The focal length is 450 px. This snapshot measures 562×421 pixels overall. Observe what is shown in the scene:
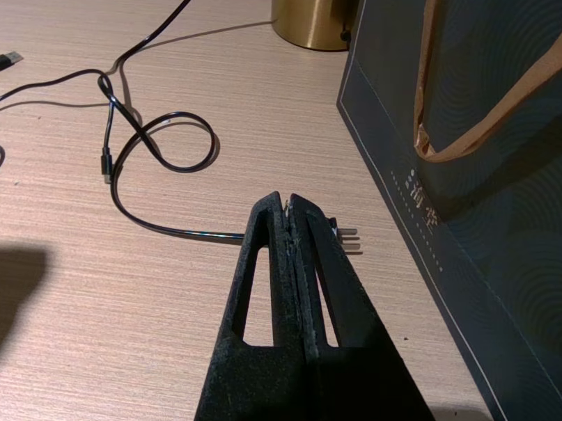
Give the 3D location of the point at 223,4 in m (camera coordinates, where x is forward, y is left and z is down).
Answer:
(0.573, 0.074, -0.262)

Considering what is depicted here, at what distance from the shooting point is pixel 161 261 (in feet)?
1.070

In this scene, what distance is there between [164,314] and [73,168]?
165 millimetres

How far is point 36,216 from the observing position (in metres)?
0.341

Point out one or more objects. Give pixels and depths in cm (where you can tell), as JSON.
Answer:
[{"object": "black lamp plug", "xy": [347, 236]}, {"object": "dark paper bag", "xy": [531, 181], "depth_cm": 22.8}]

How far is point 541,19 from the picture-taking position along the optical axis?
204 millimetres

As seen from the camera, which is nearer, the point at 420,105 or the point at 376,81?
the point at 420,105

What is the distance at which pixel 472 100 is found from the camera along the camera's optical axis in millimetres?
253

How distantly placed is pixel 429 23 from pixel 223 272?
204mm

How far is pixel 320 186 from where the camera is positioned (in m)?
0.393

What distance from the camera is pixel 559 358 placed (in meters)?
0.225

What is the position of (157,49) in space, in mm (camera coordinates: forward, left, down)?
(499, 140, -180)

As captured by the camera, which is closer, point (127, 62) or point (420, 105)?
point (420, 105)

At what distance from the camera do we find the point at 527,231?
0.235 m

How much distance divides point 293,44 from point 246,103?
0.124 m

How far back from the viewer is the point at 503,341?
0.867 feet

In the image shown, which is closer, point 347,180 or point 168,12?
point 347,180

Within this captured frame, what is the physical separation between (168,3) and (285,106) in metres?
0.241
